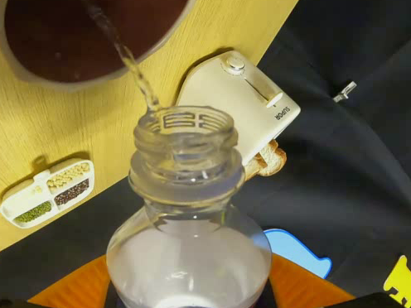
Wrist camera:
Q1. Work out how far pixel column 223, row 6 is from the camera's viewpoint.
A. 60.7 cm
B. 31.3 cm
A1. B. 31.3 cm

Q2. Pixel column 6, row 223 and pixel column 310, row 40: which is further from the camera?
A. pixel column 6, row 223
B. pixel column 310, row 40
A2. B. pixel column 310, row 40

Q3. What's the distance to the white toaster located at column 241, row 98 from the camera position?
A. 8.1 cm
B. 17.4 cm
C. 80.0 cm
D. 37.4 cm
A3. D. 37.4 cm

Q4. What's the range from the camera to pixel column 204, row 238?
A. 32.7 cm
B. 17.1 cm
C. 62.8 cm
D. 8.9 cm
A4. D. 8.9 cm

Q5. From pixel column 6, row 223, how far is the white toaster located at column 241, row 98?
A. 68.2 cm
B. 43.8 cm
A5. B. 43.8 cm

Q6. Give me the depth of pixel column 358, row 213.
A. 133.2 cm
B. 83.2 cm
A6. B. 83.2 cm

